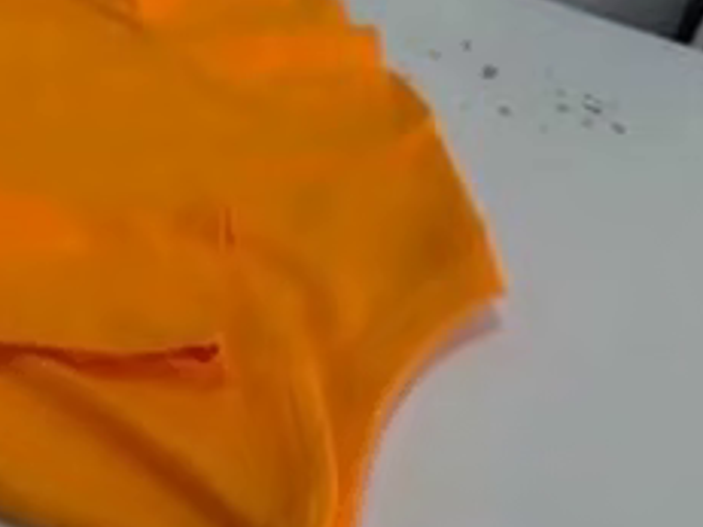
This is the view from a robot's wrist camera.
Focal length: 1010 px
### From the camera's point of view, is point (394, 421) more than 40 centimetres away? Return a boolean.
false

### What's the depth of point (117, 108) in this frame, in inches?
That's 15.5 inches.

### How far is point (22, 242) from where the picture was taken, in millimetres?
I'd estimate 306 millimetres.

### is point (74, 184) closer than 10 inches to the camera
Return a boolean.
false

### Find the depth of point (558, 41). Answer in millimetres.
It's about 603 millimetres away.

